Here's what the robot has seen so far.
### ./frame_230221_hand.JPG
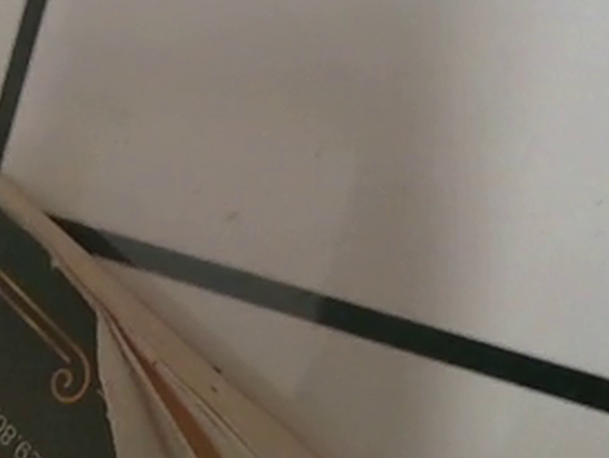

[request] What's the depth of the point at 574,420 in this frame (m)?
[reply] Approx. 0.102 metres
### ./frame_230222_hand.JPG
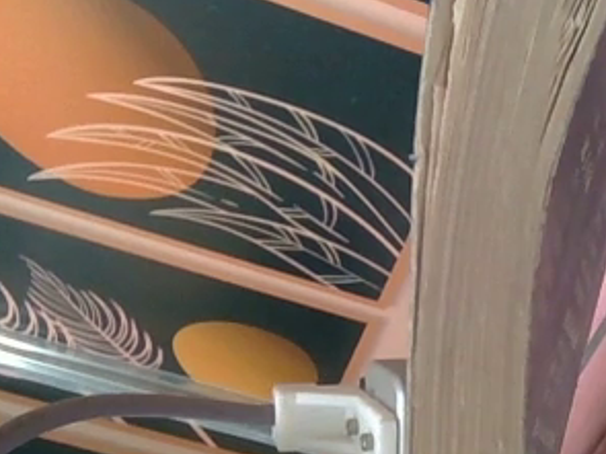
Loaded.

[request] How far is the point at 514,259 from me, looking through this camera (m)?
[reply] Approx. 0.061 metres
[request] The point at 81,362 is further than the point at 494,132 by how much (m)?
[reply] Approx. 0.996 metres
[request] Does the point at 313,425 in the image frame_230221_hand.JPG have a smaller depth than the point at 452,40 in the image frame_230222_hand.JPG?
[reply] Nope
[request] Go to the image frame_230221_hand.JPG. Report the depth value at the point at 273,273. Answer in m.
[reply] Approx. 0.114 metres
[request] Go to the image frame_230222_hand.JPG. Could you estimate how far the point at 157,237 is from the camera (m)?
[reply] Approx. 0.866 metres
